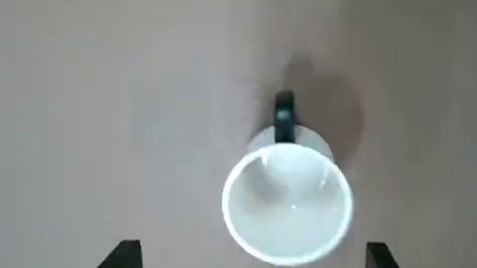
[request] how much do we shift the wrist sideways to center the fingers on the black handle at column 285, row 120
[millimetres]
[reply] Right by 12 mm
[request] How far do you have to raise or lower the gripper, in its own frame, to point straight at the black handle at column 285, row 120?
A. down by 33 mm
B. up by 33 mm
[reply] B
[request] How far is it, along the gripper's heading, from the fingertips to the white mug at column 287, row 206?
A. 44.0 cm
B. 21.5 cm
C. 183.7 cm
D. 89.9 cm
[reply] B
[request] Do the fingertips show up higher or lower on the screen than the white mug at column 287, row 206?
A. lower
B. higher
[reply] A
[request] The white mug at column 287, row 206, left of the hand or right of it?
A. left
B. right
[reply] B
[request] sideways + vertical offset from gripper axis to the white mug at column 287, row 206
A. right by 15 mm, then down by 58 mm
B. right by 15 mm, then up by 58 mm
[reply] A
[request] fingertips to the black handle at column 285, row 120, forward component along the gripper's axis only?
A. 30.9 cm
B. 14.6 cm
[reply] B
